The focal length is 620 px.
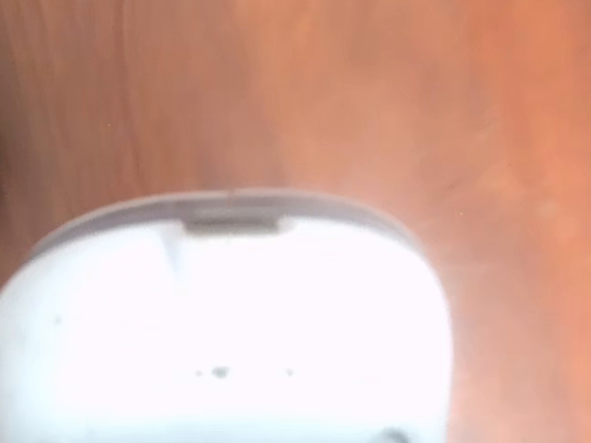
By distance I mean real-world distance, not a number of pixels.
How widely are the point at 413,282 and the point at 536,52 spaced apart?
130mm

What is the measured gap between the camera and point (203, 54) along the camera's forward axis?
0.493 feet

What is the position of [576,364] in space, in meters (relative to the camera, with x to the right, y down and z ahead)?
(0.075, 0.037, 0.181)

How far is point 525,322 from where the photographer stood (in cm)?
17.7

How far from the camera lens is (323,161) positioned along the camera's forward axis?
0.160 m

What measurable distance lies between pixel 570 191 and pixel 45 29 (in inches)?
5.60

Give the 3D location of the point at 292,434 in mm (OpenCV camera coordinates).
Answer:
(-1, 20, 63)

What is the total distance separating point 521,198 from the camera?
0.575 feet

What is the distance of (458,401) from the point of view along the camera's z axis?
172mm

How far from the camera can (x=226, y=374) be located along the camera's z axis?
0.201 feet

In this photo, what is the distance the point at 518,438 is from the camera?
177mm

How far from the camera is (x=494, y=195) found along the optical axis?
0.173 meters

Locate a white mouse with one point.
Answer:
(214, 415)
